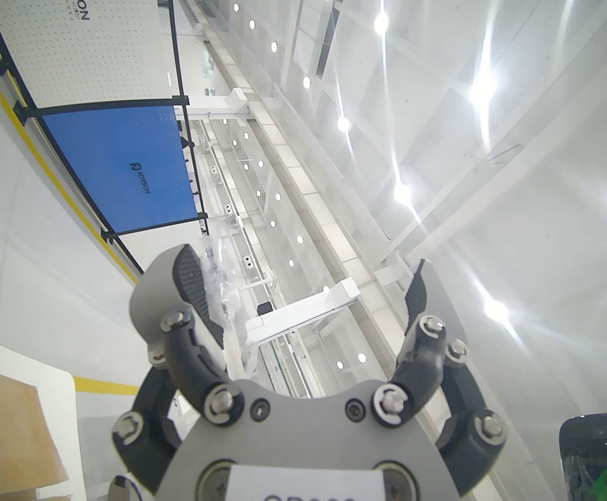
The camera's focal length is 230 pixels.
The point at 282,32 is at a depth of 9.59m.
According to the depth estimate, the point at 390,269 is 8.63m from the camera.
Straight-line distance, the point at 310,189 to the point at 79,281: 9.34m.
